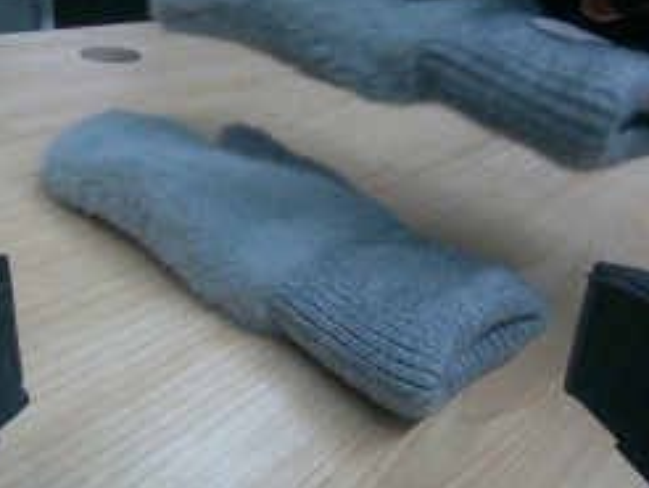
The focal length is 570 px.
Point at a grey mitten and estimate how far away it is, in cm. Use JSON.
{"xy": [296, 254], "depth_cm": 21.1}
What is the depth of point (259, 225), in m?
0.223
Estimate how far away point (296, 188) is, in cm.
24.1
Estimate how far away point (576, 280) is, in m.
0.263
